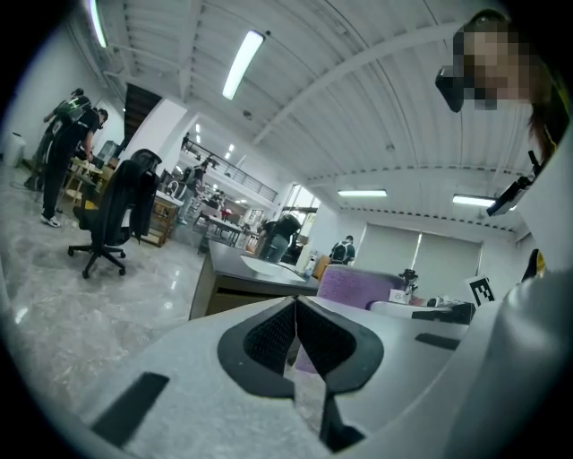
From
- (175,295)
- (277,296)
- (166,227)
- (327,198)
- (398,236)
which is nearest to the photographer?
(277,296)

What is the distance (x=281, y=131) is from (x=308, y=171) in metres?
1.38

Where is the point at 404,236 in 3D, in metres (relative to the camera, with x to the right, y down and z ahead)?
(3.257, 0.237, 3.267)

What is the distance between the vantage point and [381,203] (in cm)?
337.4

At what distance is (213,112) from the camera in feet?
6.91

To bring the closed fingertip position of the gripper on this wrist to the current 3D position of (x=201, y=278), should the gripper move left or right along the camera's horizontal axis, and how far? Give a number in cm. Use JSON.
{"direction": "left", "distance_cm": 52.2}

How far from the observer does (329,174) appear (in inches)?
127.78

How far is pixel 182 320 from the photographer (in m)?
0.79

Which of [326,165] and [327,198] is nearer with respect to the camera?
[326,165]

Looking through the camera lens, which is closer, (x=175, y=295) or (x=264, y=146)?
(x=175, y=295)

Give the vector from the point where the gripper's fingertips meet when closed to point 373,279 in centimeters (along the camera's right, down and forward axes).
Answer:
(9.1, 0.8, 3.3)

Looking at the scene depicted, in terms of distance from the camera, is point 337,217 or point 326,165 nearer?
point 326,165

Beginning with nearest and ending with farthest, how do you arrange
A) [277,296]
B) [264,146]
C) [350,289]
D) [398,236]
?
[350,289] < [277,296] < [264,146] < [398,236]

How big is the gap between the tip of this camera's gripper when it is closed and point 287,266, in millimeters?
1034

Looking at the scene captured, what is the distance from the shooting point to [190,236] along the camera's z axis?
8.114ft

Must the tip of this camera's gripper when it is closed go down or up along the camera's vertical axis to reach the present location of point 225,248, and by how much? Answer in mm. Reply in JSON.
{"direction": "down", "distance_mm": 73}

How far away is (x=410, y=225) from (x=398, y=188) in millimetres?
1416

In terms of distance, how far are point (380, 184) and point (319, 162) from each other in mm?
1477

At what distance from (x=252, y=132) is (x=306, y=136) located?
4.395 ft

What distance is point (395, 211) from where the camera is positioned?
3391 mm

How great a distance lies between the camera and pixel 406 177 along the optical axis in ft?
6.12

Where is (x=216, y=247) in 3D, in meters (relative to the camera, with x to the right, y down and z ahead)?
(-0.422, 0.111, 0.698)

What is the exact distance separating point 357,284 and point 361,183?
3261mm

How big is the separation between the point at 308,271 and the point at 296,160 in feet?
9.79

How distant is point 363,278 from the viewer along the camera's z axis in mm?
145

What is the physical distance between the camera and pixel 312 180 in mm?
3756

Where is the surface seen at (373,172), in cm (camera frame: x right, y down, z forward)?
(165.6, -112.1, 238.5)
